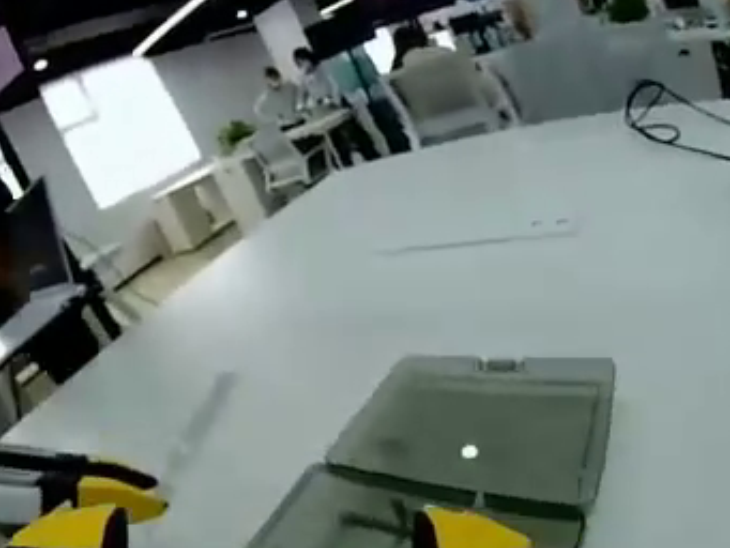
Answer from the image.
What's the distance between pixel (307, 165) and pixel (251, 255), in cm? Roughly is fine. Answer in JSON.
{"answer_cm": 280}
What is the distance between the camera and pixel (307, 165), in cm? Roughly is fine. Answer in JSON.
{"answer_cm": 353}
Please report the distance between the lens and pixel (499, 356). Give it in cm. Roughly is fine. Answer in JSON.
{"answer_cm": 35}
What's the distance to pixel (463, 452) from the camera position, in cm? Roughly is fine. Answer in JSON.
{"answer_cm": 24}
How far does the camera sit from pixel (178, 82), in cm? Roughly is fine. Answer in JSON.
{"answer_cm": 515}
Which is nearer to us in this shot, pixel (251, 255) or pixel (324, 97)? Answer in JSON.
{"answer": "pixel (251, 255)"}
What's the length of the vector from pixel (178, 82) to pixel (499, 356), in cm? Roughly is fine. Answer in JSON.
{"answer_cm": 597}
